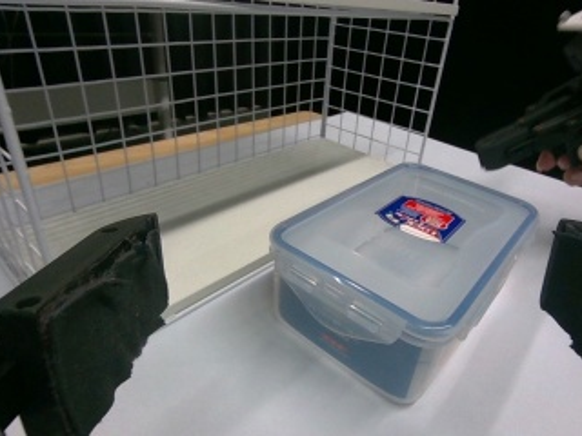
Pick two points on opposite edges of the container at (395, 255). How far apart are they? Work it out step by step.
True span ≈ 12.3 cm
Opposite edges: (319, 204), (480, 316)
Apparent span = √((480 − 319)² + (316 − 204)²) = 196 px
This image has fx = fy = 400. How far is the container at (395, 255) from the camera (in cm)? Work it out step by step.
Depth = focal length × true span ÷ apparent span = 400 × 12.3 ÷ 196 = 25.1 cm
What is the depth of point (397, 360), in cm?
20.7
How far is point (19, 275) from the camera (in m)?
0.26
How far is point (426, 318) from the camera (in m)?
0.19
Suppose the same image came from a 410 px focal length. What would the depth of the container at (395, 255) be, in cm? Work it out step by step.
Depth = focal length × true span ÷ apparent span = 410 × 12.3 ÷ 196 = 25.7 cm
